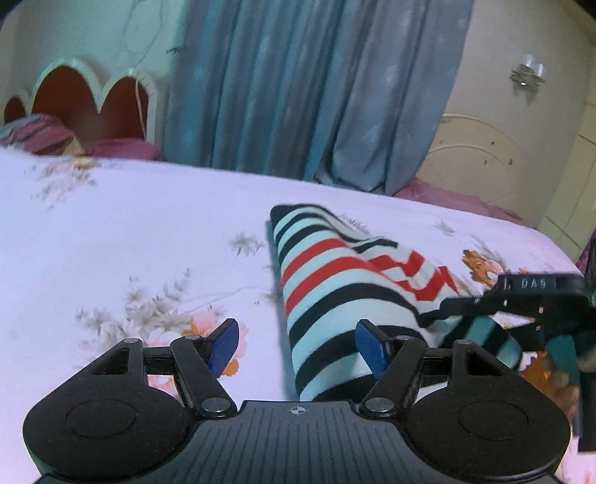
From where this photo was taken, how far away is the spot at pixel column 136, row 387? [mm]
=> 61
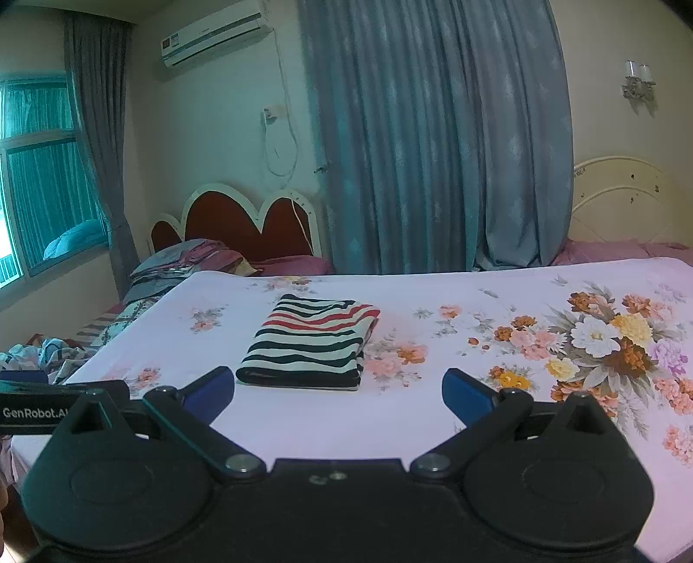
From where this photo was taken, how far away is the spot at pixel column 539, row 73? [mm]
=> 1239
